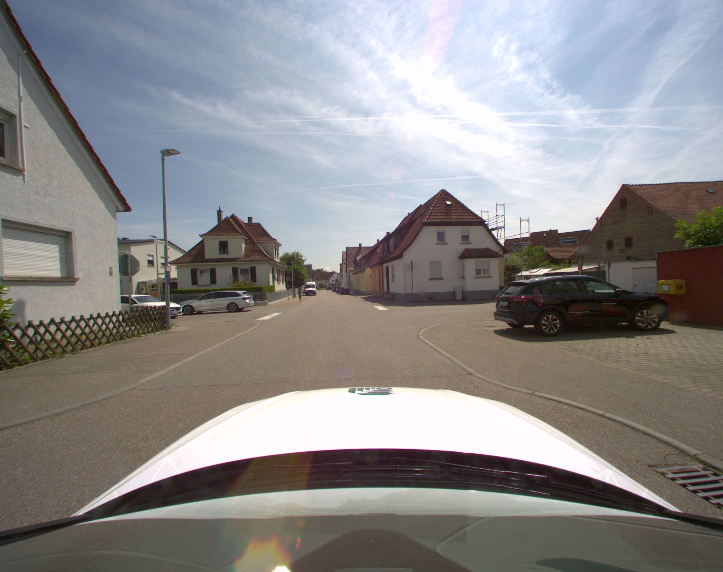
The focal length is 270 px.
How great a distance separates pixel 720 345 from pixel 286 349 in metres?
9.40

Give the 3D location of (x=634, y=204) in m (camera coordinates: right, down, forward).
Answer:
(25.24, -7.40, 25.49)

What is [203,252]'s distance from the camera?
27847 millimetres

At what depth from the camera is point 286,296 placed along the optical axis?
3307 cm

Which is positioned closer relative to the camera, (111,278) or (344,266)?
(111,278)

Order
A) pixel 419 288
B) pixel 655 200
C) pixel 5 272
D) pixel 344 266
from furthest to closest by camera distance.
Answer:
pixel 344 266, pixel 655 200, pixel 419 288, pixel 5 272

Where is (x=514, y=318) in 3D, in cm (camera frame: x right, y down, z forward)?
(420, 96, 768)

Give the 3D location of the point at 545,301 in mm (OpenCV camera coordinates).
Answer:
(4960, 474, 7492)

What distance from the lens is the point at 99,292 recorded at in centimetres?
899

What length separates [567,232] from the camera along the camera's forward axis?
70.8m

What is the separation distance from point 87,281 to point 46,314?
156 centimetres

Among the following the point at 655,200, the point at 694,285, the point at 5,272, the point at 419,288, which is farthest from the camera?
the point at 655,200

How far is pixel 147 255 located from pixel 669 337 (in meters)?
39.9

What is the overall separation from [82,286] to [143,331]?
7.85 feet

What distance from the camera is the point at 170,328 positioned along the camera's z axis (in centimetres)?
948

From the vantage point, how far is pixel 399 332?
880 cm

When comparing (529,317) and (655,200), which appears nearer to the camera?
(529,317)

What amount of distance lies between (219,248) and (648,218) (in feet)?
133

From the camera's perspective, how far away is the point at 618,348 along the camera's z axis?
229 inches

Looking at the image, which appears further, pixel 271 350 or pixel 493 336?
pixel 493 336

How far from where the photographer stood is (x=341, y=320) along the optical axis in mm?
12034

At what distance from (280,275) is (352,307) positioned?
19.8 metres

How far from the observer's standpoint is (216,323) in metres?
11.6
